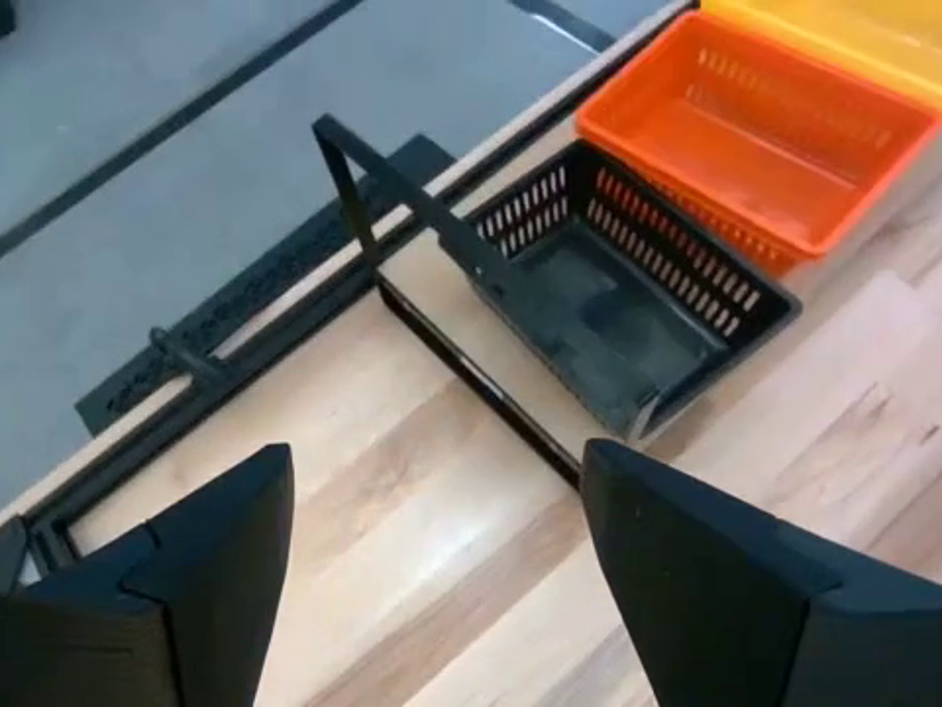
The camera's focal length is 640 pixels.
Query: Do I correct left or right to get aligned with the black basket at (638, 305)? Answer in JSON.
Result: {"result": "right"}
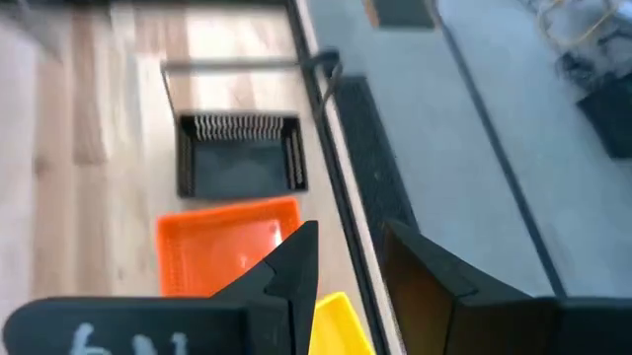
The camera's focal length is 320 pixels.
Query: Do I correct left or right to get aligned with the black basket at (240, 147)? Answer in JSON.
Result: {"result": "left"}
